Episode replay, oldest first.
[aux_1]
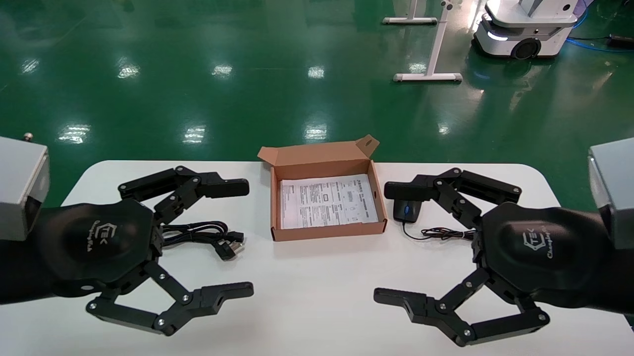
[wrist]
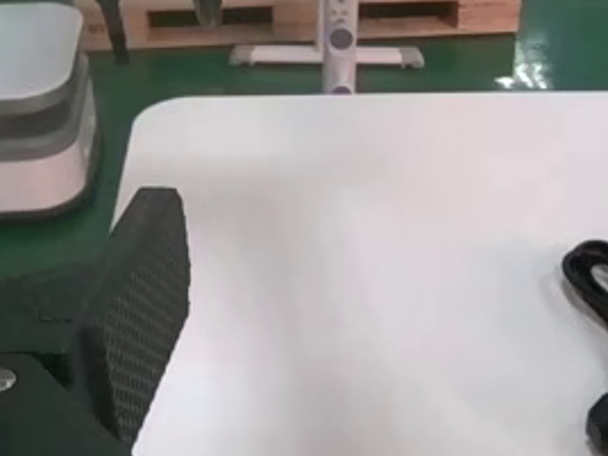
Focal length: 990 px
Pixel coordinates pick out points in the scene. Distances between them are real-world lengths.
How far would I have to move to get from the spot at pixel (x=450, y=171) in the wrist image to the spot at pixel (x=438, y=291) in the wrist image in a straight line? about 5.7 in
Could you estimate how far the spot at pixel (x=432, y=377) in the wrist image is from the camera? about 24.2 in
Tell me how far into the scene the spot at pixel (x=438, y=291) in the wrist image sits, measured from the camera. about 26.7 in
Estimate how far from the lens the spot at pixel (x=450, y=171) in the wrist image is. about 31.0 in
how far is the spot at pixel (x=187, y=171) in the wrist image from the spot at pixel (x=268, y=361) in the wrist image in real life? about 9.2 in
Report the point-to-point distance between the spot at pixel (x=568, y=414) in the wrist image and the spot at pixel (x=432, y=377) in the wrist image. about 3.4 in
